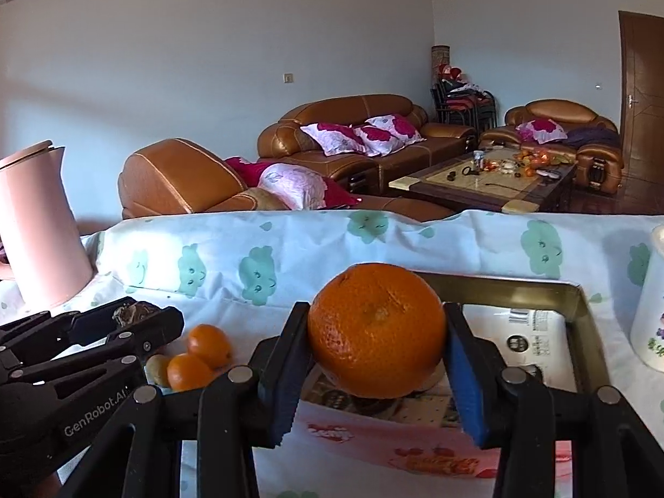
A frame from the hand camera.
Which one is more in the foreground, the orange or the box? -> The orange.
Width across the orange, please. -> 0.042 m.
